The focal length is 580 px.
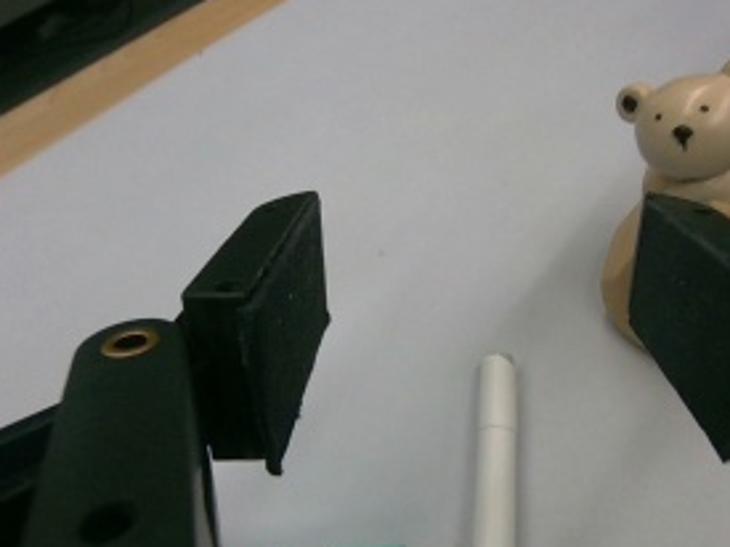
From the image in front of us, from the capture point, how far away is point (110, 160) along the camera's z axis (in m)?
0.33

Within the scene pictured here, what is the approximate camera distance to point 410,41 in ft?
1.15

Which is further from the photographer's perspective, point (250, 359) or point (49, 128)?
point (49, 128)

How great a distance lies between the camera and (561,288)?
0.22 meters

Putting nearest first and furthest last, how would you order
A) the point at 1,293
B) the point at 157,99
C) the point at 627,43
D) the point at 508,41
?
1. the point at 1,293
2. the point at 627,43
3. the point at 508,41
4. the point at 157,99

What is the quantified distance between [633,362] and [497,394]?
0.165ft

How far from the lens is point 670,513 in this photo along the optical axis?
6.44 inches

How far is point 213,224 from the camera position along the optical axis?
0.28 metres

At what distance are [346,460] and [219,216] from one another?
14.2 cm

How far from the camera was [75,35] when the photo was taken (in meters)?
1.86

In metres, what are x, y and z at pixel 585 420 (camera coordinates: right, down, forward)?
(0.074, 0.050, 0.187)

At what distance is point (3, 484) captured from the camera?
76 millimetres

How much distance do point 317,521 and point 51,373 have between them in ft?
0.43

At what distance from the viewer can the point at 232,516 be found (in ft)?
0.65

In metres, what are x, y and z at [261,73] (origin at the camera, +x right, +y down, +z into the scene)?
(-0.062, -0.122, 0.358)

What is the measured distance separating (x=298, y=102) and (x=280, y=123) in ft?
0.06

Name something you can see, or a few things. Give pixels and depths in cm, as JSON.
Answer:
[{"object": "white pen", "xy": [492, 463], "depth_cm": 18.0}]

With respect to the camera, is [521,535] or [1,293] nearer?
[521,535]
